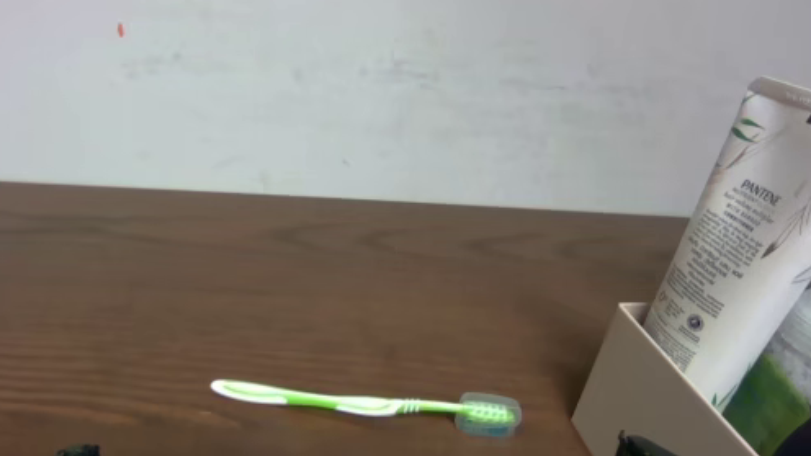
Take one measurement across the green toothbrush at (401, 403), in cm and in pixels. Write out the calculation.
Actual size ≈ 19.4 cm
Edge pixels: (213, 380), (520, 419)
Size in pixels = sqrt((520 - 213)^2 + (419 - 380)^2) = 309 px
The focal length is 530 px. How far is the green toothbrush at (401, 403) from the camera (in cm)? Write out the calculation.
Depth = focal length * actual size / size in pixels = 530 * 19.4 / 309 = 33.3 cm
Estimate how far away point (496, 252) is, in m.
0.530
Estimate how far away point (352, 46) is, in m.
0.531
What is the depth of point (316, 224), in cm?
55.7
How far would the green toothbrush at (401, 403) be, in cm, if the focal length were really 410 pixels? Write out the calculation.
Depth = focal length * actual size / size in pixels = 410 * 19.4 / 309 = 25.7 cm
